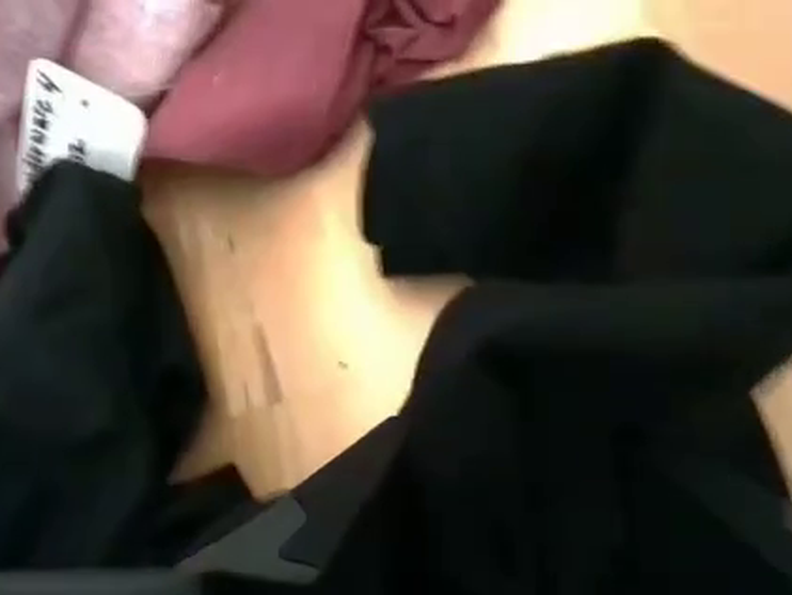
Along where the gripper points, the separation between its tips and the white label is 4.3 in.
